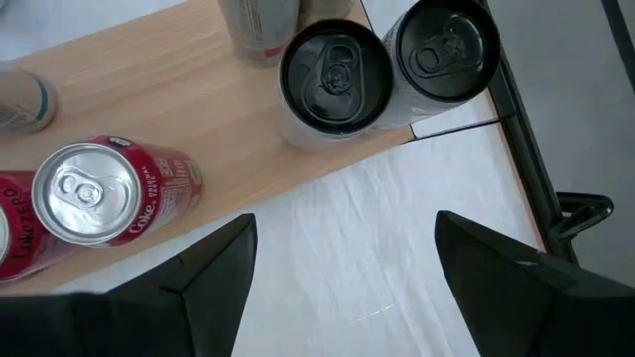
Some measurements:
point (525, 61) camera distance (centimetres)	124.1
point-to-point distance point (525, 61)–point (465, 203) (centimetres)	119.1
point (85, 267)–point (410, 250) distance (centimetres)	31.9
